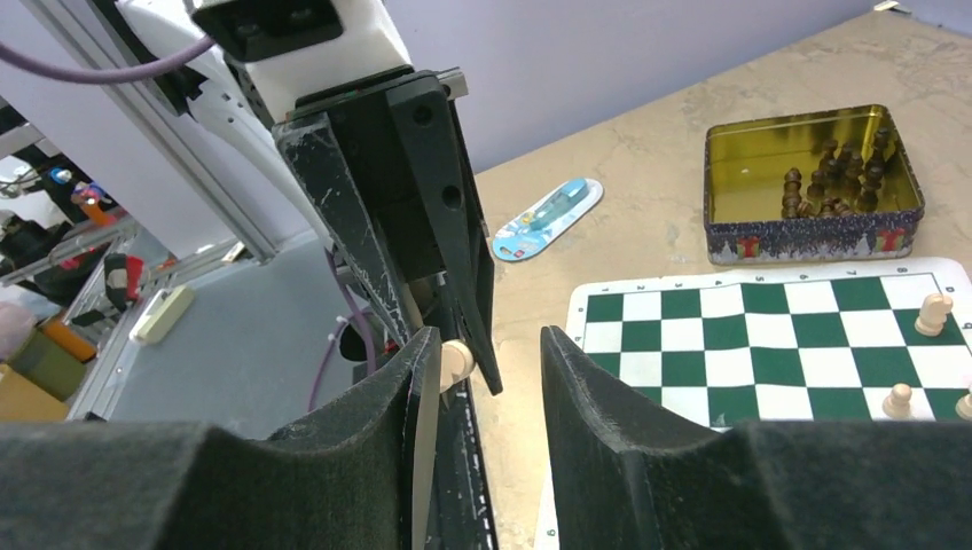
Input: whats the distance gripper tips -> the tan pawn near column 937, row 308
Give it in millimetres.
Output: 397 millimeters.
